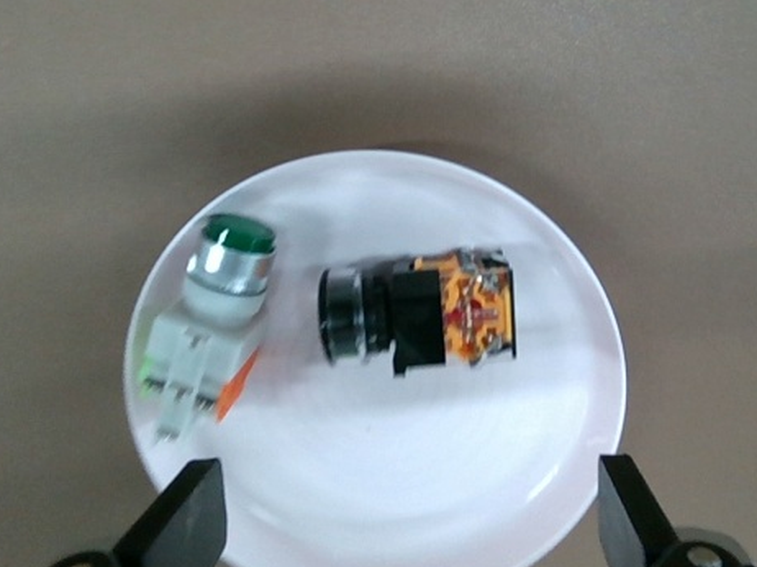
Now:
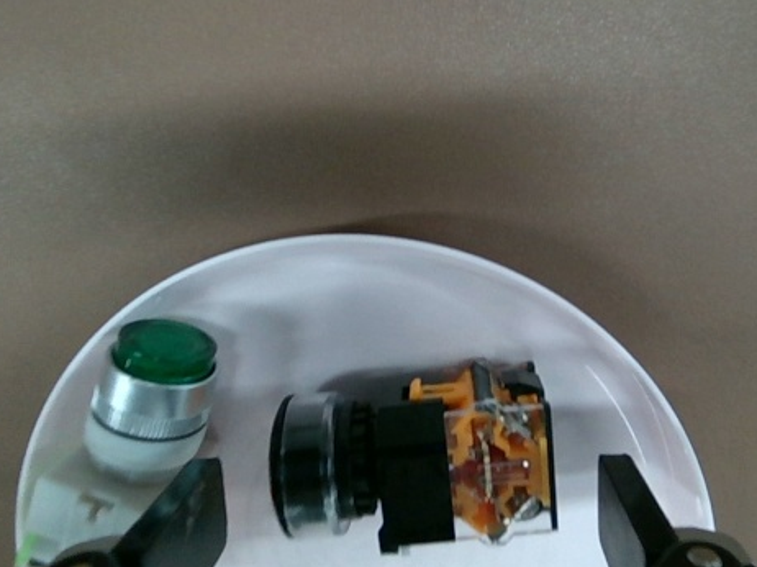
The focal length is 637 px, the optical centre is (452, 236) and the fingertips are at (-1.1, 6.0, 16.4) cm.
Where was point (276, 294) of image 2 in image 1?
[315, 198]
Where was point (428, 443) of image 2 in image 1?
[428, 295]
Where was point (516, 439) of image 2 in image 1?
[489, 295]
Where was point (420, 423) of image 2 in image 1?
[422, 282]
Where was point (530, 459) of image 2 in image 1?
[498, 309]
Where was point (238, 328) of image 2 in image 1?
[288, 223]
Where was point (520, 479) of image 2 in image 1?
[491, 323]
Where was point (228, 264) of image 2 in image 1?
[282, 174]
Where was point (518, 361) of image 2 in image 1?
[491, 248]
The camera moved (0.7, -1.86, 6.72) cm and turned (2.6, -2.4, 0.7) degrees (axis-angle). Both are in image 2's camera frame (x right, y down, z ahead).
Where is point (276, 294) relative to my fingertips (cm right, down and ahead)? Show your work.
In image 1: (315, 198)
Lens distortion: small
With the camera's turn undone = (315, 198) rotated by (-2.6, 2.4, -0.7) degrees = (343, 229)
Shift in x = 343 - 276 = 67 px
Pixels from centre = 343 - 452 = -109 px
Depth = (focal length × move right - pixels from centre × move ahead) / shift = (637 × 0.7 - (-109) × 6.72) / 67 = (445.9 - (-732.48)) / 67 = 1178.38 / 67 = 17.6 cm
Right of the camera = (x - centre x) × depth / focal length = (276 - 452) × 17.6 / 637 = -4.9 cm
Down from the camera = (y - centre y) × depth / focal length = (294 - 236) × 17.6 / 637 = 1.6 cm
From the fingertips = (right, down, depth) - fingertips = (-4.9, 1.6, 17.6) - (-1.1, 6.0, 16.4) = (-3.8, -4.4, 1.2) cm
If I closed now, would that point be between the fingertips? no
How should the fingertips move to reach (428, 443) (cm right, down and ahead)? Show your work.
In image 1: (428, 295)
Lens distortion: small
With the camera's turn undone = (428, 295) rotated by (-2.6, 2.4, -0.7) degrees = (456, 324)
Shift in y = 324 - 443 = -119 px
Pixels from centre = 324 - 236 = 88 px
Depth = (focal length × move down - pixels from centre × move ahead) / shift = (637 × (-1.86) - 88 × 6.72) / (-119) = (-1184.82 - 591.36) / (-119) = -1776.18 / (-119) = 14.9 cm
Right of the camera = (x - centre x) × depth / focal length = (428 - 452) × 14.9 / 637 = -0.6 cm
Down from the camera = (y - centre y) × depth / focal length = (443 - 236) × 14.9 / 637 = 4.8 cm
From the fingertips = (right, down, depth) - fingertips = (-0.6, 4.8, 14.9) - (-1.1, 6.0, 16.4) = (0.5, -1.2, -1.5) cm
If I closed now, would that point be between the fingertips? maybe
